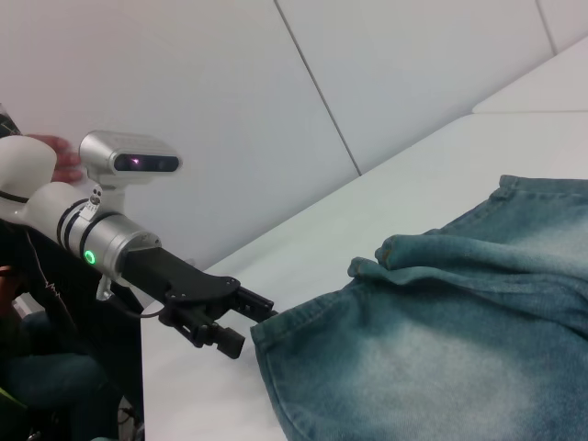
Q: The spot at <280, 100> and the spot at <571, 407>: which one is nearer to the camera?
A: the spot at <571, 407>
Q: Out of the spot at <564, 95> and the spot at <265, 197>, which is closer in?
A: the spot at <564, 95>
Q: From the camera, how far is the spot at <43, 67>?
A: about 73.8 centimetres
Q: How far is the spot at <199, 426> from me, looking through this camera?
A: about 46.5 centimetres
